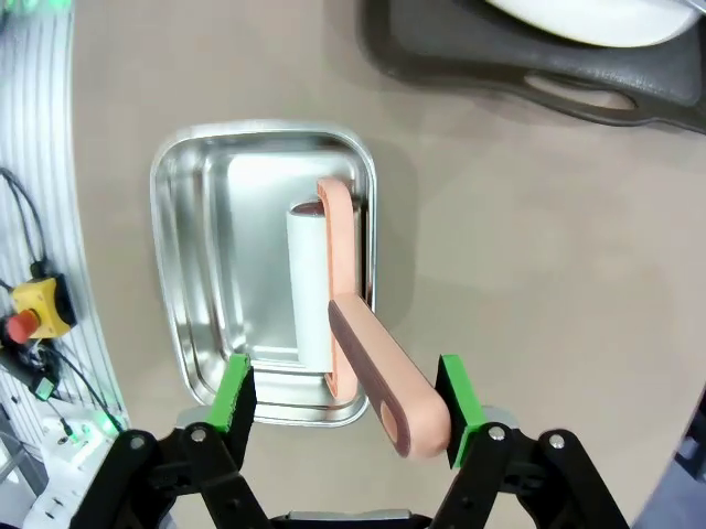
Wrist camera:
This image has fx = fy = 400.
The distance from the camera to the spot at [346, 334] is 175mm.
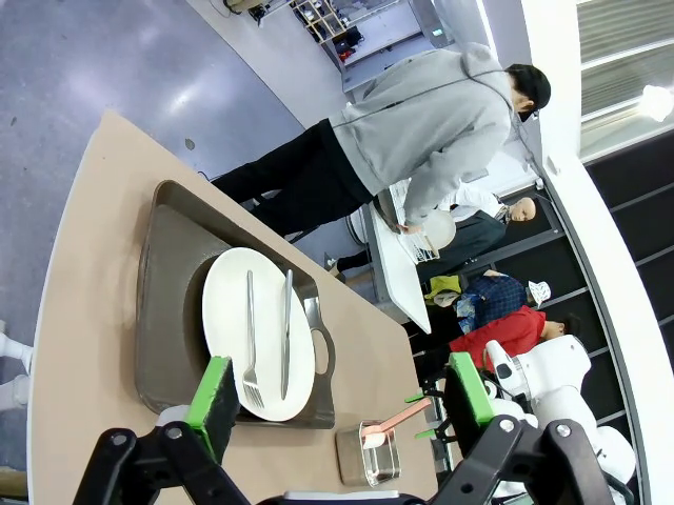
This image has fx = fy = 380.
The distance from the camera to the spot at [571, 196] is 3695mm.
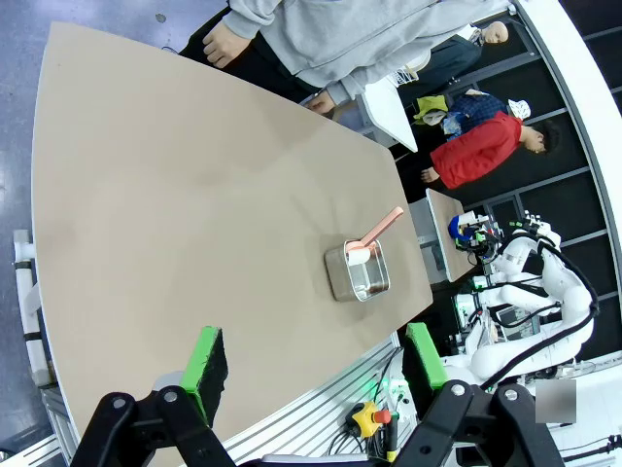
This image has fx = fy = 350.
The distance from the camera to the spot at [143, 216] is 400mm.
